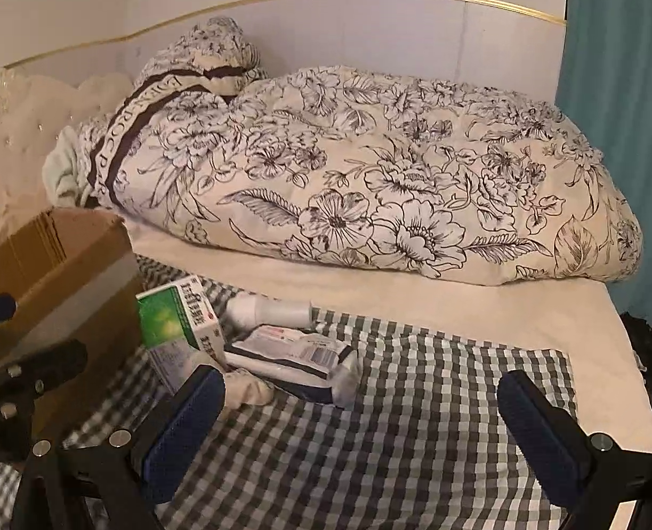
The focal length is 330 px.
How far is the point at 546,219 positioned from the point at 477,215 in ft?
0.382

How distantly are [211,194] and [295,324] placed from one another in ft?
0.830

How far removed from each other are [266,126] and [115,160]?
31.8 cm

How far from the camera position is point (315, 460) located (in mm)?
247

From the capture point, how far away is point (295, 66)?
1.073 m

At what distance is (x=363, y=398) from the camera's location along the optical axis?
295mm

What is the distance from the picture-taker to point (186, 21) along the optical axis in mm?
1122

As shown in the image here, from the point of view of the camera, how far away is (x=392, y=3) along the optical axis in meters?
0.824

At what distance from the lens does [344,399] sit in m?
0.266

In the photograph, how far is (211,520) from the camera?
0.193 metres

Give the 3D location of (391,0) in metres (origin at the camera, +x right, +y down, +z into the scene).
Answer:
(0.187, -0.886, 0.817)

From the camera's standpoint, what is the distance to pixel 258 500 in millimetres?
215

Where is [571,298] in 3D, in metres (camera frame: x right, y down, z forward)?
(0.374, 0.050, 0.399)

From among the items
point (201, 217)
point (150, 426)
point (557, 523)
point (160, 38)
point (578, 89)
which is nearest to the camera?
point (150, 426)

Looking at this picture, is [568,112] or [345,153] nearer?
[345,153]

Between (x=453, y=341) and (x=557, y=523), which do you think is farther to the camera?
(x=453, y=341)

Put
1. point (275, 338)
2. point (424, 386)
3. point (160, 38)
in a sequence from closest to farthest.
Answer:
point (424, 386), point (275, 338), point (160, 38)

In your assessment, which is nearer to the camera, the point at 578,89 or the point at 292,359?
the point at 292,359

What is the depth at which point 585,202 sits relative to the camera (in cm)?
40.4

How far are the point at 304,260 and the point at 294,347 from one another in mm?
220

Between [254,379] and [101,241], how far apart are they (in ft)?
0.683

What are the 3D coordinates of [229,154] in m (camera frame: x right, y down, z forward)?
(-0.159, -0.178, 0.498)

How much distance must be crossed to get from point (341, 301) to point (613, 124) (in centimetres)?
112.6
